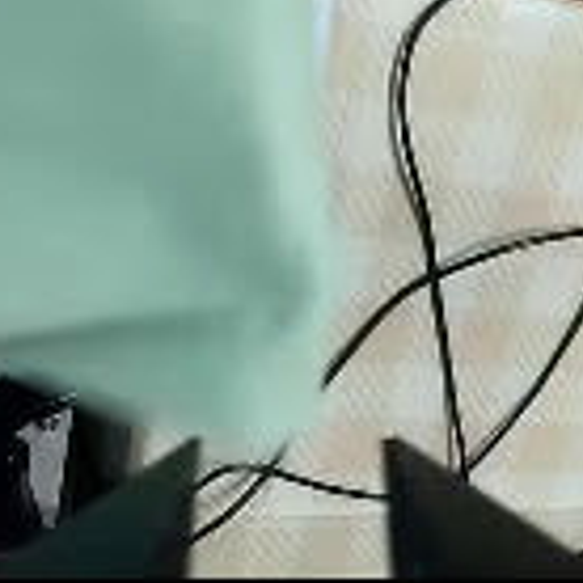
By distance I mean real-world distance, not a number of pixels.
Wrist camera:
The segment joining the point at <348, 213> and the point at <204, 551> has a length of 0.202 metres.
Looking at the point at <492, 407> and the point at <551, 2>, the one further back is the point at <492, 407>.
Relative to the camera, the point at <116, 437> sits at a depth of 0.490 metres.
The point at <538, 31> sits 0.511 metres from the camera.
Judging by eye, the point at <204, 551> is 0.533 metres from the camera.
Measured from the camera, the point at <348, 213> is 0.499 metres away.
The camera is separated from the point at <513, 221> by 0.548 metres.
